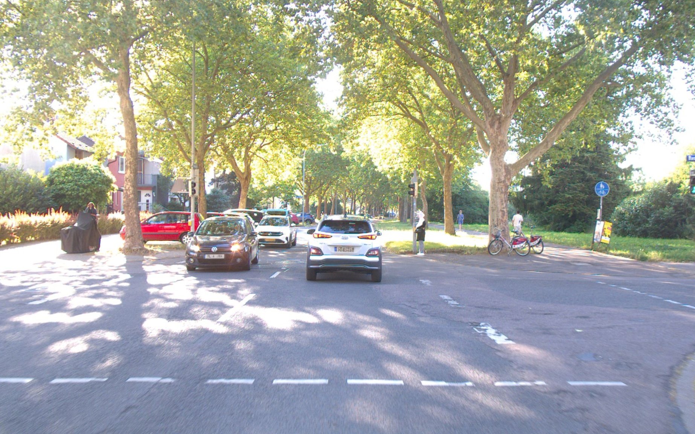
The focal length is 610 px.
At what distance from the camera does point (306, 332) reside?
27.1 ft

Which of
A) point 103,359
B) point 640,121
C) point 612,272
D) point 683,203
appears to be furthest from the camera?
point 683,203

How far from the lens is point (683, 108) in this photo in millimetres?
28499

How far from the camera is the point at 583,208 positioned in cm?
5446

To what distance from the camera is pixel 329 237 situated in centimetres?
1381

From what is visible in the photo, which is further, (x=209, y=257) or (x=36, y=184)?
(x=36, y=184)

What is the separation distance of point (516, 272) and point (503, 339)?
1062 cm

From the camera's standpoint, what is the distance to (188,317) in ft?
30.7

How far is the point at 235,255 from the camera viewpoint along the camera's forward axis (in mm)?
16392

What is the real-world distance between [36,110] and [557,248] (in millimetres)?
21686

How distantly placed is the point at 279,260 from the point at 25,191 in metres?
22.4

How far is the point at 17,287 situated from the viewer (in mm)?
13383

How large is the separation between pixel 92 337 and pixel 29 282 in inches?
301

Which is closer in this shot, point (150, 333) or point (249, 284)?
point (150, 333)

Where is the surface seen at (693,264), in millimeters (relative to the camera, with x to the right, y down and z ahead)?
(11741, 1535, 20486)

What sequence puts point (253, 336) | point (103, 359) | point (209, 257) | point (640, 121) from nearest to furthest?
point (103, 359) < point (253, 336) < point (209, 257) < point (640, 121)

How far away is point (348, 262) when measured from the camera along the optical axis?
13617 mm

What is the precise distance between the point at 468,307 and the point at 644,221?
122 ft

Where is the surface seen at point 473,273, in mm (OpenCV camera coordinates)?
(3613, 1537, 17421)

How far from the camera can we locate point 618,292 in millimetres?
13310

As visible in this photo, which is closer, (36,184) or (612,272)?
(612,272)

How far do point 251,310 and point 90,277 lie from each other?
7.05 meters

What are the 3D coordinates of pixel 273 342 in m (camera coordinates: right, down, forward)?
(-0.92, 1.48, 7.52)
